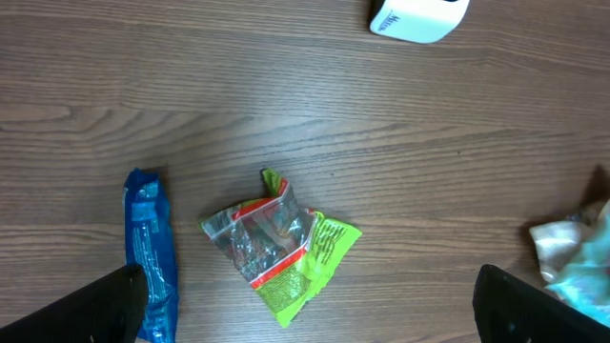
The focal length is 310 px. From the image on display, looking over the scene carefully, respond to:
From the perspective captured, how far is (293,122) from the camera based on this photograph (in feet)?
1.183

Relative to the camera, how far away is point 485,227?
422mm

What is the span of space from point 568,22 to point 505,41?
0.336 feet

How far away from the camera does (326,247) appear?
36.2cm

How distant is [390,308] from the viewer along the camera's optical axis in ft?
1.331

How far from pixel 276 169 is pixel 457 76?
0.259 m

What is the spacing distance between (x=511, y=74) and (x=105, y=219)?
529 millimetres

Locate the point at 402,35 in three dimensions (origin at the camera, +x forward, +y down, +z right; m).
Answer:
(0.365, -0.161, 0.114)

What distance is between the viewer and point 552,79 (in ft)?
1.385

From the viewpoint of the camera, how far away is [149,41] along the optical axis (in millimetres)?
325

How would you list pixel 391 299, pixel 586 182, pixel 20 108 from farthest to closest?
pixel 586 182 > pixel 391 299 > pixel 20 108

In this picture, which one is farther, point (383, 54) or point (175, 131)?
point (383, 54)

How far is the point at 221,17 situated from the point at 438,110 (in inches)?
11.12

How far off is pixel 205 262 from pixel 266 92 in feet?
0.678

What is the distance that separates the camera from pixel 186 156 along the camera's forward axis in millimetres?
342

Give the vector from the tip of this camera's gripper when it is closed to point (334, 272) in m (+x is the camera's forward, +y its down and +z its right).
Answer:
(0.291, 0.093, 0.036)

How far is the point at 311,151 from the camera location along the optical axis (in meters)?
0.368

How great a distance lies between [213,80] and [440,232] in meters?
0.341

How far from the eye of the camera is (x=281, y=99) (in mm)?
356

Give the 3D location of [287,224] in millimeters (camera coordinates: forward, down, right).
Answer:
(317, 54, -19)

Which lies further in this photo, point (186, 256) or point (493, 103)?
point (493, 103)

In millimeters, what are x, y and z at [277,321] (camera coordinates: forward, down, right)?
(379, 184, -35)

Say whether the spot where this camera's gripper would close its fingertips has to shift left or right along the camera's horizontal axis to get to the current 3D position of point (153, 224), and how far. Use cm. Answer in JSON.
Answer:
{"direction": "left", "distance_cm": 14.9}

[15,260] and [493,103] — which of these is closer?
[15,260]

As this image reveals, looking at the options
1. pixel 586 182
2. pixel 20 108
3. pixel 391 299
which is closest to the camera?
pixel 20 108

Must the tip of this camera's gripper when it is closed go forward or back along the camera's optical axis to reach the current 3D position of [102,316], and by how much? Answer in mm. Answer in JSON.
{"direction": "back", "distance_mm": 20}

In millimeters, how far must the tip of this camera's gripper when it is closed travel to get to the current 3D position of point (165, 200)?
263
